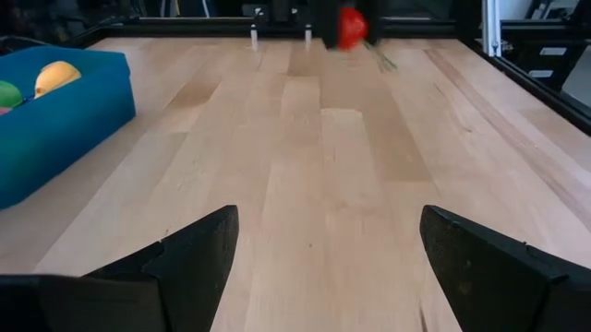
alignment offset from the gripper axis to the small red round toy fruit located at (354, 24) ... right: 23 mm / up: 76 mm
the small red round toy fruit located at (354, 24) approach depth from the gripper tips ... 104 mm
